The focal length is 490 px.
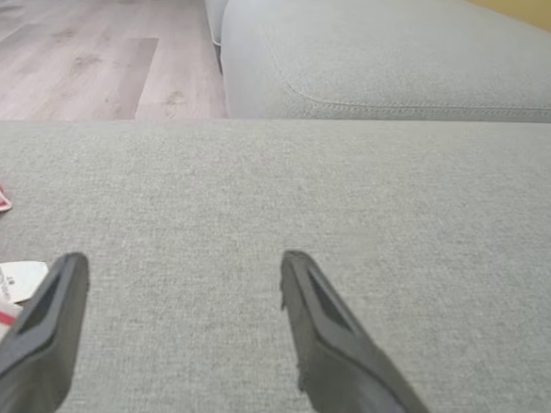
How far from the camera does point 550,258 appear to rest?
10.30 inches

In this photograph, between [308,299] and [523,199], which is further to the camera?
[523,199]

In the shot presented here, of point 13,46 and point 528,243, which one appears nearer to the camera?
point 528,243

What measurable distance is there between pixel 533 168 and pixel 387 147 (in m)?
0.093

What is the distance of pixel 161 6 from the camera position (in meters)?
2.954

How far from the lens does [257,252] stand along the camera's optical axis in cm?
24.2

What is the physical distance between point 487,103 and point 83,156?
0.500 metres

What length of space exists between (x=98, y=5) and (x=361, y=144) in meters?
2.987

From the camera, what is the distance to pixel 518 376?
0.197 meters

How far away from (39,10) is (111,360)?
3.069 metres

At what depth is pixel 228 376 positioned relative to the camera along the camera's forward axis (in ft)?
0.588

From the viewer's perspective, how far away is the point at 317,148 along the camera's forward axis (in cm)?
36.5

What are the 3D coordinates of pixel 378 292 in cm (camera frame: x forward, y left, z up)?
(22.7, -4.5, -3.9)

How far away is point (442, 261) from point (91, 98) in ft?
4.807

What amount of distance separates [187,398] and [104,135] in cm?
25.5

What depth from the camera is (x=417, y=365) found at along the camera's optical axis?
7.69 inches

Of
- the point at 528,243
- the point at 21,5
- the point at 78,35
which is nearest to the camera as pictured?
the point at 528,243

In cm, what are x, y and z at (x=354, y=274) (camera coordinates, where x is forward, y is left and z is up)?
(23.6, -3.6, -3.2)

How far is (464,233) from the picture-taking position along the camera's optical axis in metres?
0.273

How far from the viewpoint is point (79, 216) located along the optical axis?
0.254 meters

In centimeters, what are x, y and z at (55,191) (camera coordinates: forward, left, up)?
(27.8, 13.3, 1.0)

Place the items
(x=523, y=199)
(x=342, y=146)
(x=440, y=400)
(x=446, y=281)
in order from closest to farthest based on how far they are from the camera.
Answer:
1. (x=440, y=400)
2. (x=446, y=281)
3. (x=523, y=199)
4. (x=342, y=146)

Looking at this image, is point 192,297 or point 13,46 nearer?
point 192,297
